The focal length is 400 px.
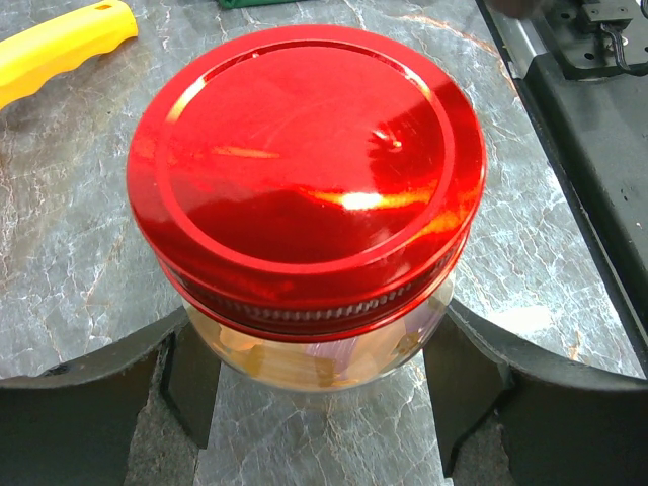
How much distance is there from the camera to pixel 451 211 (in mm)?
63

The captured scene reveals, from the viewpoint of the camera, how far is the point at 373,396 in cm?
17.3

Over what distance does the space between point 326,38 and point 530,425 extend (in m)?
0.08

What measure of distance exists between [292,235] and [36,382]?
0.156ft

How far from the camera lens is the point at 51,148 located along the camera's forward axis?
23.6 centimetres

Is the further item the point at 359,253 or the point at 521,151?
the point at 521,151

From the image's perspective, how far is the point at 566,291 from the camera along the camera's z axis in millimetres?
193

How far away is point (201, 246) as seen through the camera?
0.197 feet

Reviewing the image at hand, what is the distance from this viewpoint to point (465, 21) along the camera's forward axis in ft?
0.93

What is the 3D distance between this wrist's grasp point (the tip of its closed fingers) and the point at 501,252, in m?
0.10

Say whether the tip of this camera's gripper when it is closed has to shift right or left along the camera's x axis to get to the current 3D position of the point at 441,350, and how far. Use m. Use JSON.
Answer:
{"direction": "right", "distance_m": 0.036}

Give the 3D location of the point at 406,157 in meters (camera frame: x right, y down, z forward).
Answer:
(0.013, -0.015, 0.067)

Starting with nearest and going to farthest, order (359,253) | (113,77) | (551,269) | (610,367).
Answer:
(359,253), (610,367), (551,269), (113,77)

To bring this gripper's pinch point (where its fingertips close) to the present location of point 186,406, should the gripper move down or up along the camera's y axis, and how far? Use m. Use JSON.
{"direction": "down", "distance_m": 0.024}

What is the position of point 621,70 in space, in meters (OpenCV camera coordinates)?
(0.184, -0.110, 0.248)

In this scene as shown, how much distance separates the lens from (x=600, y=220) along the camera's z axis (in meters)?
0.22

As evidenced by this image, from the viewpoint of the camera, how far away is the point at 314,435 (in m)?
0.17

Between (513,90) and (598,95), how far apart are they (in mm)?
53

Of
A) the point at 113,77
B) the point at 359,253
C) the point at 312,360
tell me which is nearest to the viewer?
the point at 359,253

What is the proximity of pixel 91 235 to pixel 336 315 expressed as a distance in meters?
0.20

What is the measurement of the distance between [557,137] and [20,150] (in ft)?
1.07

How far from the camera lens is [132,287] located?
0.20 meters

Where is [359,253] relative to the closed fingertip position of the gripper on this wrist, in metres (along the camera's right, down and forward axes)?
(0.006, -0.017, -0.090)

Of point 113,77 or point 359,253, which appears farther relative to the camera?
point 113,77

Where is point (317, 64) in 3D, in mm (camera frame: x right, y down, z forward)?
(-2, -35, 77)

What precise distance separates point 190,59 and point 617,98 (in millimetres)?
277

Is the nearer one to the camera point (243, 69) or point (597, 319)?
point (243, 69)
